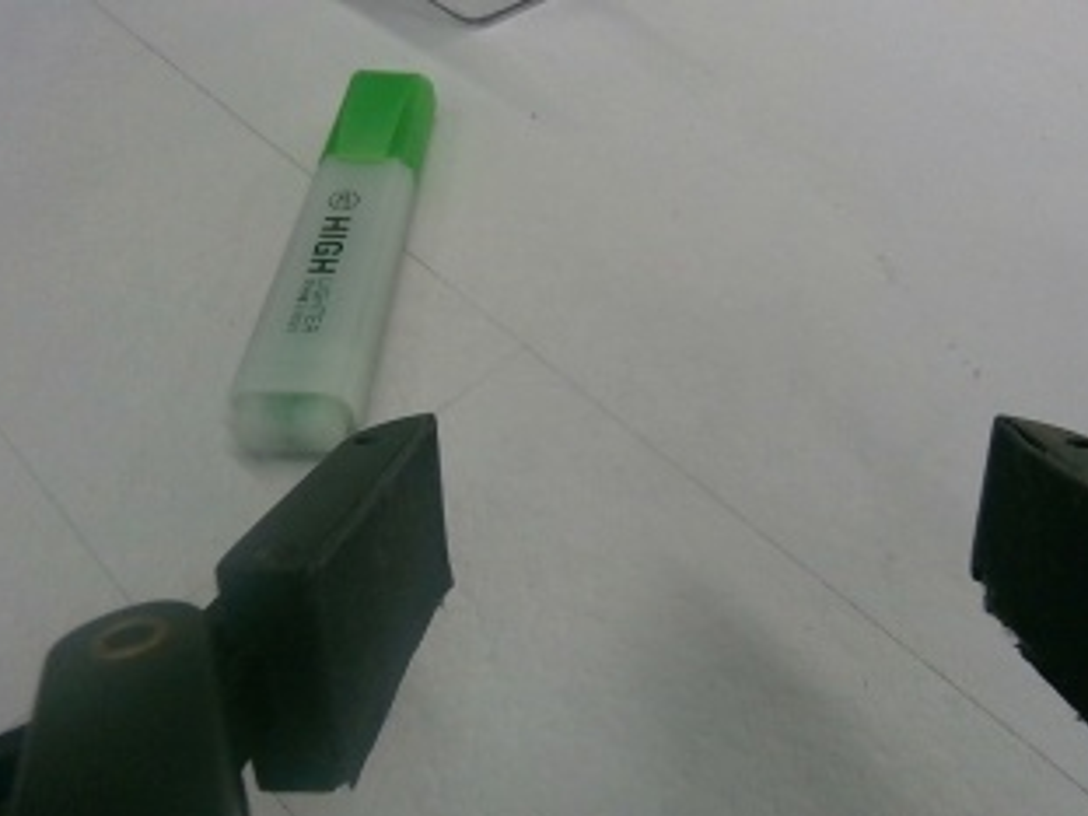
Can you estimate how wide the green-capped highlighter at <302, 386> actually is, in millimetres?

I'd say 23 mm.

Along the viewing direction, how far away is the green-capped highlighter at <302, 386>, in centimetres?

Somewhere near 15.1 cm.

